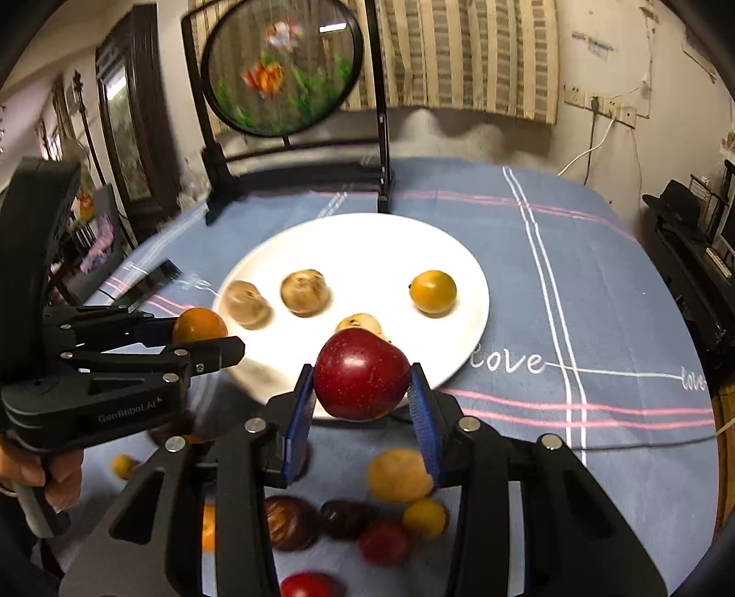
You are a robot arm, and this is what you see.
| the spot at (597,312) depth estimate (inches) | 8 |
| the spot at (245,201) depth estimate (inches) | 20 |
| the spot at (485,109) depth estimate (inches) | 26 |
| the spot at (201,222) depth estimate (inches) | 19 |
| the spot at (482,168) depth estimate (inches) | 19 |
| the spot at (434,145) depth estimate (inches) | 36 |
